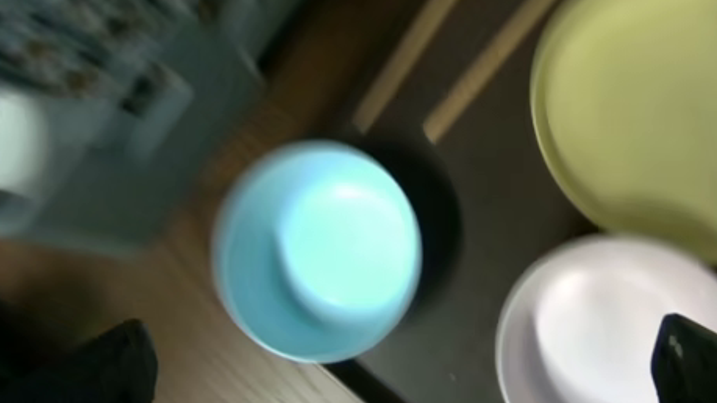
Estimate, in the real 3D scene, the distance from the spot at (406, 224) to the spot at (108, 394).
Just about 8.8 inches.
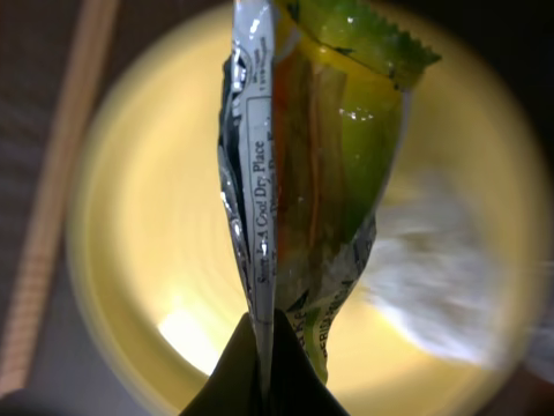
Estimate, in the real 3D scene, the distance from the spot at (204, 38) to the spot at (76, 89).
Just about 2.7 inches.
